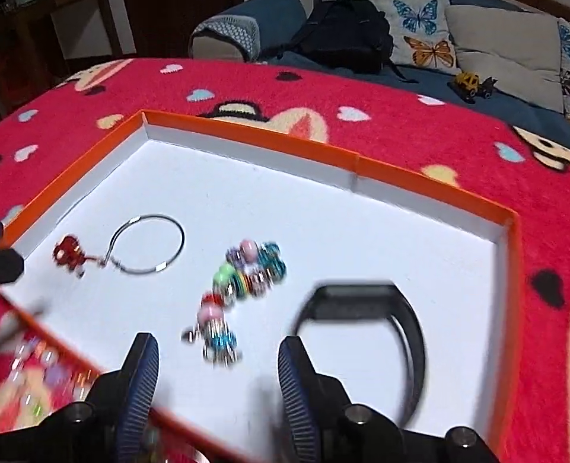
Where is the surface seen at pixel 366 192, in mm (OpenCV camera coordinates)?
(57, -27, 249)

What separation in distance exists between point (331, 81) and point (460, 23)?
1359mm

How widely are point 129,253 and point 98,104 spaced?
0.273 meters

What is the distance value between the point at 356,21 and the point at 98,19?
1927mm

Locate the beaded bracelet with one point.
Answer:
(235, 294)

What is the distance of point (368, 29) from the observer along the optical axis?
121.1cm

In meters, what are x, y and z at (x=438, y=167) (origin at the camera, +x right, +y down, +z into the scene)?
(0.128, -0.053, 0.281)

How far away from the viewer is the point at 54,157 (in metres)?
0.303

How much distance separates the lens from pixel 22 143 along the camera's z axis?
1.094ft

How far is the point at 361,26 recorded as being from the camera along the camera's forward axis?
1.219 m

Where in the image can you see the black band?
[368, 312]

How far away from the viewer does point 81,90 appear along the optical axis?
42.6 cm

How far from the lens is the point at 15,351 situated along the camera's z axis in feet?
0.527

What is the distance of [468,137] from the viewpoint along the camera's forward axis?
12.61 inches

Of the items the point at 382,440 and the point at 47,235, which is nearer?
the point at 382,440

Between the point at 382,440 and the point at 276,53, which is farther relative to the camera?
the point at 276,53

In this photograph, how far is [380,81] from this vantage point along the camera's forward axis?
3.925 feet

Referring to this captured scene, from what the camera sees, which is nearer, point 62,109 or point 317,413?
point 317,413

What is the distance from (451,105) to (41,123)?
0.488 m
